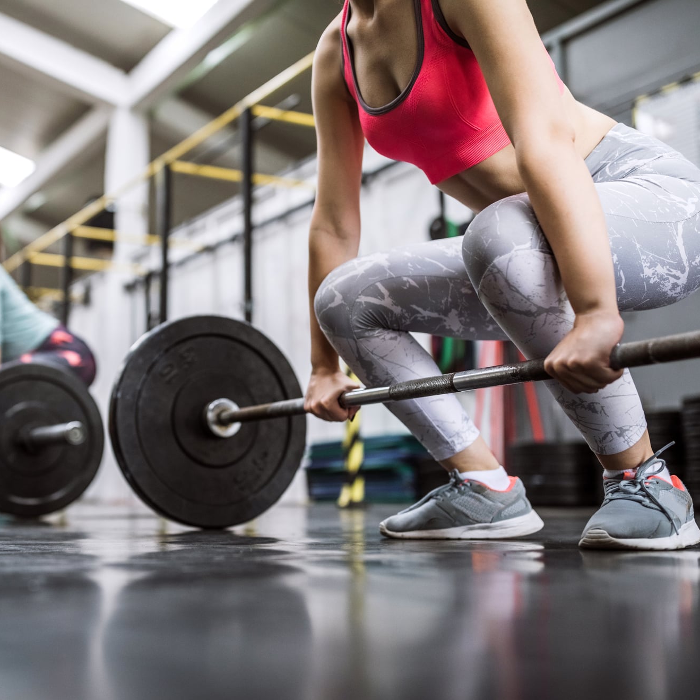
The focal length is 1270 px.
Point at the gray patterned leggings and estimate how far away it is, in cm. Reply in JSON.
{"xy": [524, 290], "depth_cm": 196.6}
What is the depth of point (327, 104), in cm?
224.7
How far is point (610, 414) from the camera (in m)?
2.05
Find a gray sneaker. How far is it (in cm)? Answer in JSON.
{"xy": [465, 514], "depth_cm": 222.9}
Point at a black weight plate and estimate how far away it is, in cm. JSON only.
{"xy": [182, 431], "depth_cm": 248.4}
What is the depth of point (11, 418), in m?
3.06
